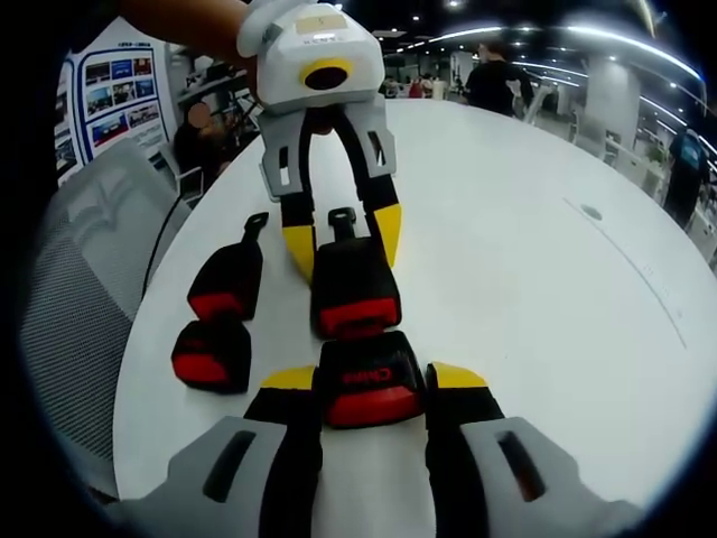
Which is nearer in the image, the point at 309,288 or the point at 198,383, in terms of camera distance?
the point at 198,383

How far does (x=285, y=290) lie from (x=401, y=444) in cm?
14.0

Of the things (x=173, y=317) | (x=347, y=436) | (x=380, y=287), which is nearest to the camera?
(x=347, y=436)

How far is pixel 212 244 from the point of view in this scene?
24.7cm

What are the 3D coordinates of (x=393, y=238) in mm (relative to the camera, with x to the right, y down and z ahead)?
(21, -21, 176)

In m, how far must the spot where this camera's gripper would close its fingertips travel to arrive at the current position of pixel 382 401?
0.030

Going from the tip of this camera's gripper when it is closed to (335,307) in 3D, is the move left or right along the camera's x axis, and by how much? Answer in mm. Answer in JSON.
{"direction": "left", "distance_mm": 21}

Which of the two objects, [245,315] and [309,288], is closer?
[245,315]

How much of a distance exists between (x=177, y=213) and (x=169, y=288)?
17.9 cm

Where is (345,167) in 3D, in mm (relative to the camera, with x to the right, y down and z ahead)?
(-33, -164, 374)

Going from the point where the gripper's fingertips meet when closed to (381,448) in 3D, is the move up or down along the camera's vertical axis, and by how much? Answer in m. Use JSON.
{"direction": "down", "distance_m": 0.033}

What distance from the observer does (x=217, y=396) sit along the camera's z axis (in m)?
0.118

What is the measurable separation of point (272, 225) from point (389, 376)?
0.218 m

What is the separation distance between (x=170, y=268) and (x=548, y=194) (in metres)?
0.547

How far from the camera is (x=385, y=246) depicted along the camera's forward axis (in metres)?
0.177

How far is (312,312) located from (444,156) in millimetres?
375

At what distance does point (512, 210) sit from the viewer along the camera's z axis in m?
0.247

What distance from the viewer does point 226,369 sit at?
4.29 inches

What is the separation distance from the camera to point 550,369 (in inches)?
4.31

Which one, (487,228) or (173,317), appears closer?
(173,317)

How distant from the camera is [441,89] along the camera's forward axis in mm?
1346

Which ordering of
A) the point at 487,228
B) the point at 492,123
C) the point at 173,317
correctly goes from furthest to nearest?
the point at 492,123
the point at 487,228
the point at 173,317

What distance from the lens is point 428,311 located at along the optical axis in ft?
0.520

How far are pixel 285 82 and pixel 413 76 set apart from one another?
6.375m

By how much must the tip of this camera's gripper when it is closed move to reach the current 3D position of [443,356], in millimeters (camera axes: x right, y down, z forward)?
(44, -6, 7)

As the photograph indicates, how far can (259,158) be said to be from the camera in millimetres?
508

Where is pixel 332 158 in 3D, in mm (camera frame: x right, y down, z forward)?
(-63, -205, 420)
